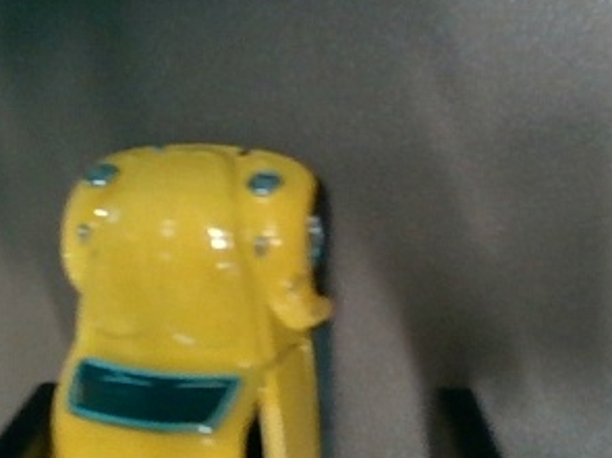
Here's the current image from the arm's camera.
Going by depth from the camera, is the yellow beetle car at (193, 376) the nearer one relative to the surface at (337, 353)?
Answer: Yes.
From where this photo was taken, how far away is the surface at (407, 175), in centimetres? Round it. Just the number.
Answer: 14
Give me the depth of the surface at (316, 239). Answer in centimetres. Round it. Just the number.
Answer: 14
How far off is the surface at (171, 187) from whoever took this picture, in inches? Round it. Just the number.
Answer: 5
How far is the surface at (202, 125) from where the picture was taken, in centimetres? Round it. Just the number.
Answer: 15
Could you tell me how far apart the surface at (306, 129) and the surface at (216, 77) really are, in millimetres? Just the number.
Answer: 20
